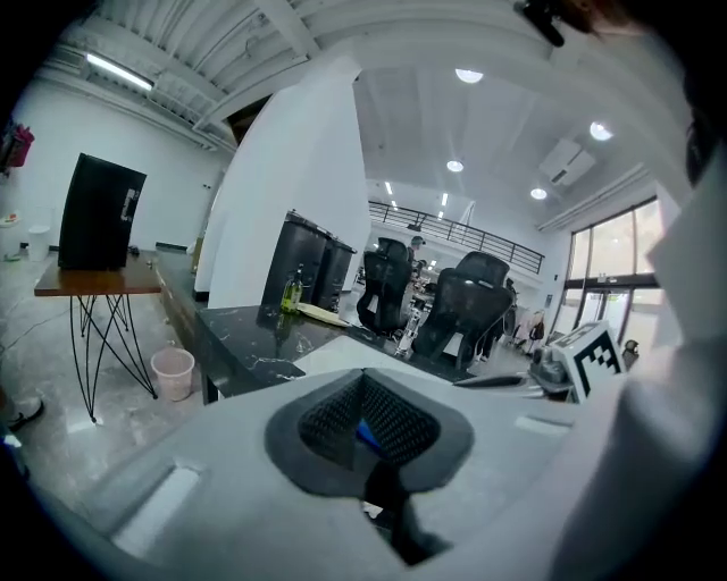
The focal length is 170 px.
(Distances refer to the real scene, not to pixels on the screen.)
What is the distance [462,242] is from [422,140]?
396.5cm

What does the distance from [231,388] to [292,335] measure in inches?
8.19

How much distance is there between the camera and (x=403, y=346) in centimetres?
59.9

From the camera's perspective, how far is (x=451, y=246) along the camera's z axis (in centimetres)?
594.6

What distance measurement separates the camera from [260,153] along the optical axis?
2.602ft

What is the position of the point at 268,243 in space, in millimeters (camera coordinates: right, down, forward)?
(-545, -259, 904)

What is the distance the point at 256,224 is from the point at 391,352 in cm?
93.9

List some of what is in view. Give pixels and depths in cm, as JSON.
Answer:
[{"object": "green bottle", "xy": [293, 289], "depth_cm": 57.6}, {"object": "dark worktop", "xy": [245, 340], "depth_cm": 33.6}]

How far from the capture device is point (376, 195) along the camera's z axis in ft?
22.838

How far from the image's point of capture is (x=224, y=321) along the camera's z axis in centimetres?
36.5

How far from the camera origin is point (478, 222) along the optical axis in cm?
611.9

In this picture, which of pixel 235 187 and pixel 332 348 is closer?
pixel 332 348

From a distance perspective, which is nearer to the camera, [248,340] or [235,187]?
[248,340]

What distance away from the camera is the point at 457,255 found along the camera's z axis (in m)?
6.040

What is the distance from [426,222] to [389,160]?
278.7 centimetres

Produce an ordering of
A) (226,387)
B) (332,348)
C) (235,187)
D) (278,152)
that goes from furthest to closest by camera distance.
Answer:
(235,187), (278,152), (332,348), (226,387)

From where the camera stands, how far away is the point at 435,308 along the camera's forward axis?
3.486 feet

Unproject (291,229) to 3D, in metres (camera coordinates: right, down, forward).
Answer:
(-0.550, -0.450, 1.228)
